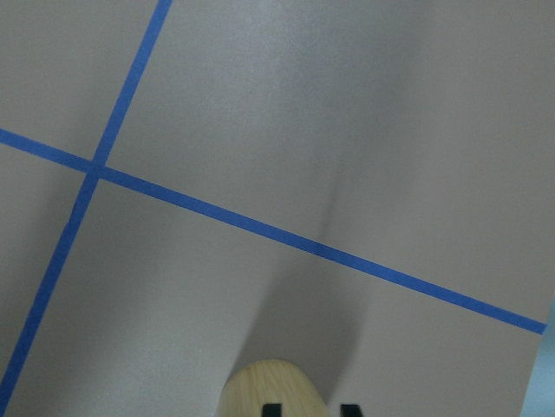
i need the depth for the point at (251, 391)
That's 25.8 centimetres.

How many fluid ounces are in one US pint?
There are 16 US fluid ounces in one US pint.

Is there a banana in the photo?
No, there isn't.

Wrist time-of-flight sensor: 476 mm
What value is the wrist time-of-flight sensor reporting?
The sensor is reporting 476 mm.

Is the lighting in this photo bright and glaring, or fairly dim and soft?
The lighting is fairly dim and soft.

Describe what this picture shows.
It shows a grey surface crossed by blue lines, with a rounded tan object and two small dark tips at the bottom edge and a pale blue shape at the right edge.

